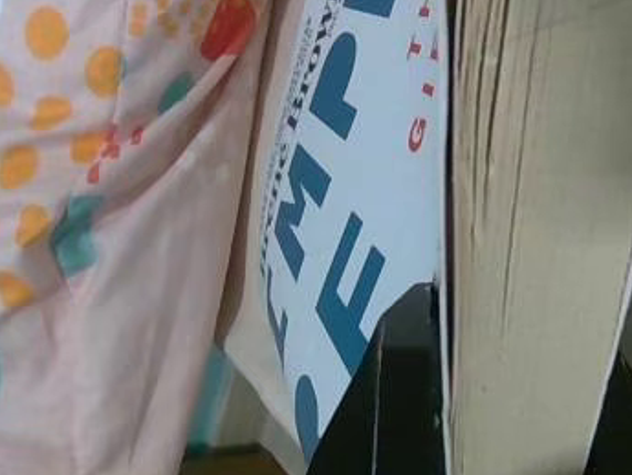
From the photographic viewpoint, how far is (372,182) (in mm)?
156

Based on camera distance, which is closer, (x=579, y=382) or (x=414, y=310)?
(x=579, y=382)

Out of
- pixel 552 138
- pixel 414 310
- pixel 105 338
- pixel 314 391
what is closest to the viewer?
pixel 552 138

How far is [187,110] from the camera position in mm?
283

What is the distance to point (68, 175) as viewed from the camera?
0.275m

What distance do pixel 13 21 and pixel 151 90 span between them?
0.051m

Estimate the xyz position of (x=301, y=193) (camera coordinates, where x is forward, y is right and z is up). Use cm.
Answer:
(19.7, -0.3, 1.2)

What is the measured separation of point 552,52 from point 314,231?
0.405 feet

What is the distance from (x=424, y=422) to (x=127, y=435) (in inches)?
9.43

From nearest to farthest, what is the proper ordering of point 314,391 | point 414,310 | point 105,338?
1. point 414,310
2. point 314,391
3. point 105,338

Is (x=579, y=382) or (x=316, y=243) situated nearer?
(x=579, y=382)

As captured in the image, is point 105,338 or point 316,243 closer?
point 316,243

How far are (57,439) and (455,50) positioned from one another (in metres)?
0.268

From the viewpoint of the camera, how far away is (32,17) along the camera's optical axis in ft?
0.881

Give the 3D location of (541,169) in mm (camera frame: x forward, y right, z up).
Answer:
(61, 19, 6)

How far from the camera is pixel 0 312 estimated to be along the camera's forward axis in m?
0.287

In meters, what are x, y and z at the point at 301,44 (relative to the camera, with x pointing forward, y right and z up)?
(0.226, -0.004, 0.059)

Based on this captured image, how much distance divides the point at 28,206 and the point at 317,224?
0.139 metres

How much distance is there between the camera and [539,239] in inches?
2.44

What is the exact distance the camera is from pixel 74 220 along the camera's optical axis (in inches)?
10.92

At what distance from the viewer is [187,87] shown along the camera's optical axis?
11.08 inches

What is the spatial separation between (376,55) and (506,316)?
11.8 cm

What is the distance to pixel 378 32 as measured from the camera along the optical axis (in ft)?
0.564
